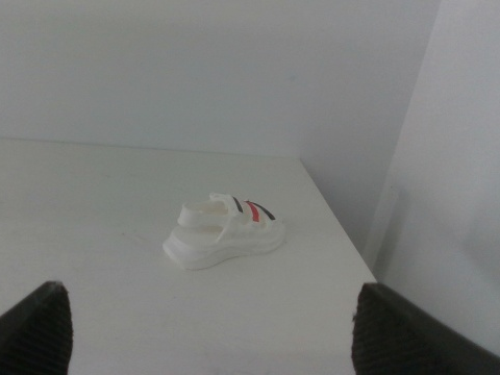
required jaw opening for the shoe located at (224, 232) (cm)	6.1
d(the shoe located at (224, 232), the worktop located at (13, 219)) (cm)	20.4
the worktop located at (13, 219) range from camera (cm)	45.2
